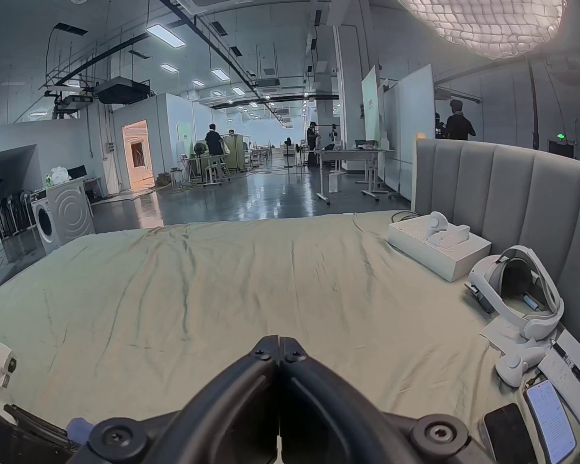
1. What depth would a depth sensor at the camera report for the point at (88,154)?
Approximately 17.3 feet.
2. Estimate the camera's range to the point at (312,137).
Estimated at 20.7 feet.
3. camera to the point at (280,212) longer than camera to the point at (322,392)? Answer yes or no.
Yes.
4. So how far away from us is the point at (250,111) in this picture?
I'd estimate 21.3 feet.
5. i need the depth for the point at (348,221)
3.2 feet.
